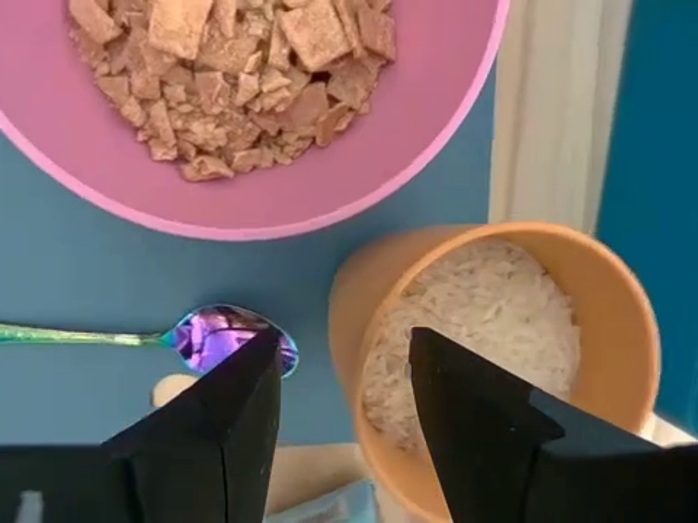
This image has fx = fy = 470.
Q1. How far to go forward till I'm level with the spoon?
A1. The spoon is 8.0 cm ahead.

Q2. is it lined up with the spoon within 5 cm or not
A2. No.

